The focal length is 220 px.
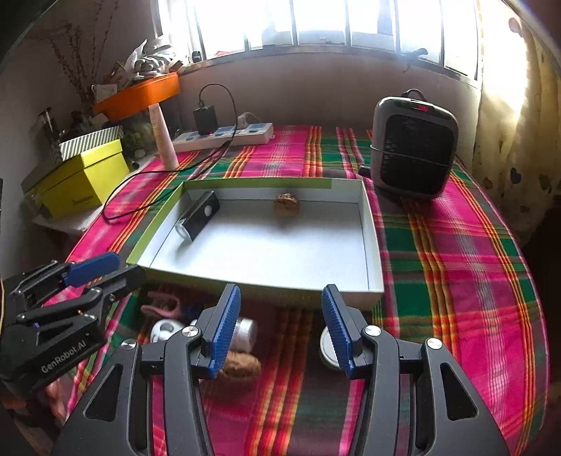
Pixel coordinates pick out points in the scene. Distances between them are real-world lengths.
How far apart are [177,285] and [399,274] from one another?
0.701 feet

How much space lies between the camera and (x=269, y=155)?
37.5cm

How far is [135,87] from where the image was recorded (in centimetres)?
35.3

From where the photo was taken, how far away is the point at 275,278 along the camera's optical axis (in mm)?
198

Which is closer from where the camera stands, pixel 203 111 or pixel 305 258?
pixel 305 258

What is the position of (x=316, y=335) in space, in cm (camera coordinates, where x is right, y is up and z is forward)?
(3.0, -8.0, 15.7)

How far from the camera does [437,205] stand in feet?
0.811

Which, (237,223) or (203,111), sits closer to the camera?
(237,223)

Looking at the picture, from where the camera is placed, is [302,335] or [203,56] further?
[203,56]

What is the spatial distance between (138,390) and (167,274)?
0.458 ft

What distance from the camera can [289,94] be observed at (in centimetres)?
49.4

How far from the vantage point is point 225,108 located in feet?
1.805

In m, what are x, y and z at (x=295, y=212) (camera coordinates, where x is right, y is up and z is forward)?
(0.019, 0.025, 0.243)

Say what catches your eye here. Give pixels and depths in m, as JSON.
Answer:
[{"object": "shallow box", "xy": [369, 226], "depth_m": 0.199}]

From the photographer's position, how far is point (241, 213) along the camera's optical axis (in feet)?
0.869

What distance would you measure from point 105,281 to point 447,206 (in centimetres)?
39.5

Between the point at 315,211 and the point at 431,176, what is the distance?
6.43 inches

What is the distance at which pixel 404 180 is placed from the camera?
241 millimetres
